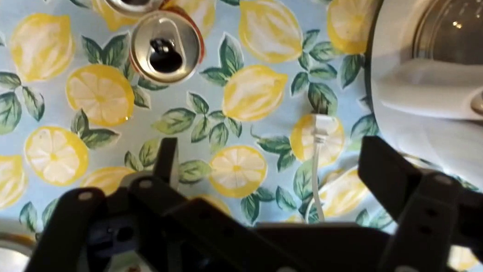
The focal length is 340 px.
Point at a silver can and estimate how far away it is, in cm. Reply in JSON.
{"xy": [167, 50], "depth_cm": 25.2}
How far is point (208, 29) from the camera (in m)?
0.40
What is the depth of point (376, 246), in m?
0.09
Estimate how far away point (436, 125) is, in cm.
31.8
